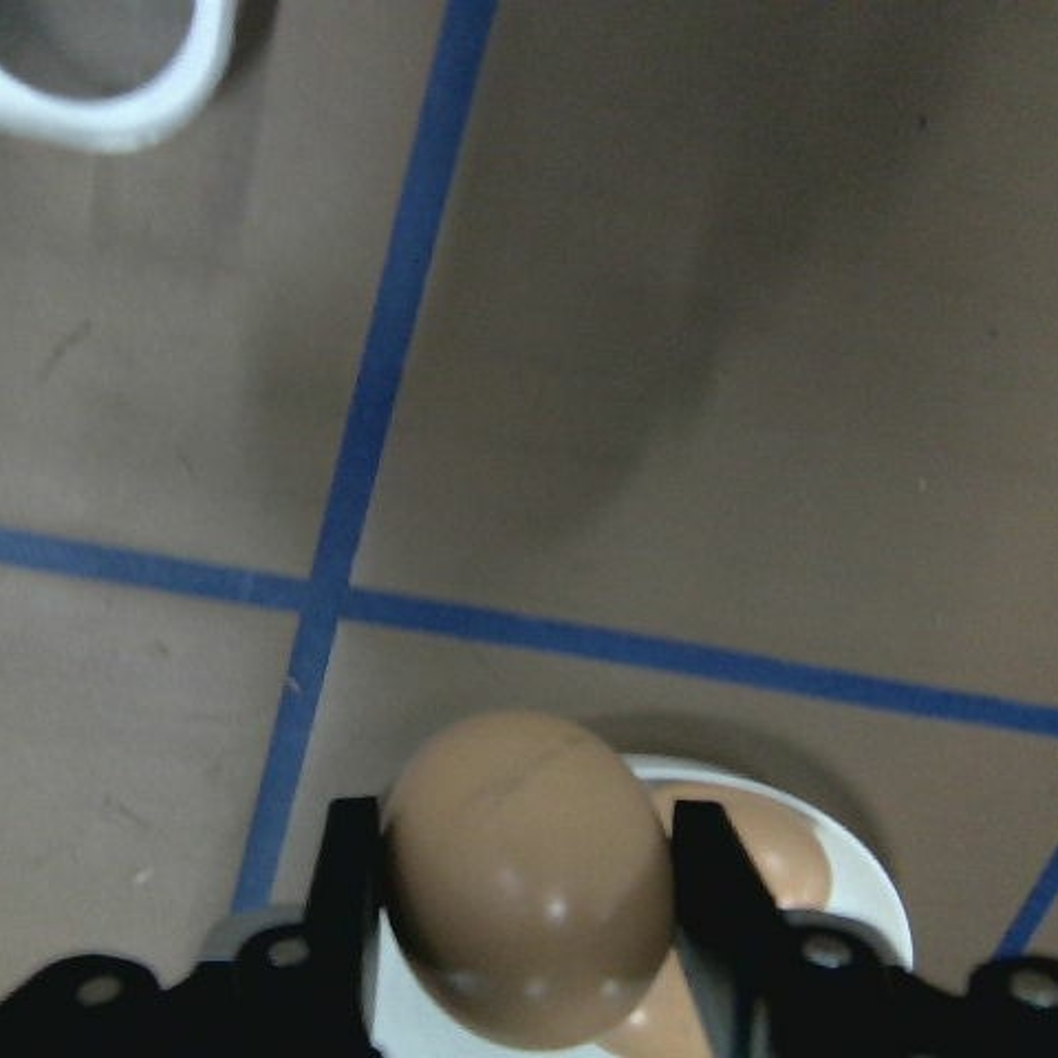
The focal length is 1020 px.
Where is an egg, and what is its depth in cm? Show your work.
Pixel: (530, 871)
Opposite edges: (386, 880), (671, 880)
Span in the image = 671 − 386 = 285 px
True span ≈ 3.7 cm
Distance from the camera = focal length × true span ÷ span in the image = 1020 × 3.7 ÷ 285 = 13.2 cm
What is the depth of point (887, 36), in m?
0.22
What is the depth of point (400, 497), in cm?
24.6
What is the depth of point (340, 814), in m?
0.14
